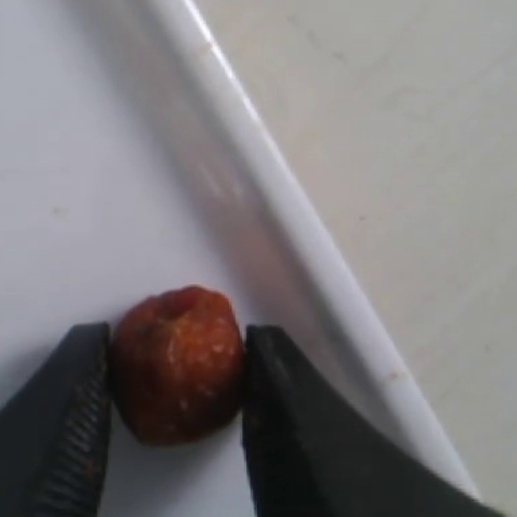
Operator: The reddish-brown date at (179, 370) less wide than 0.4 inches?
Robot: no
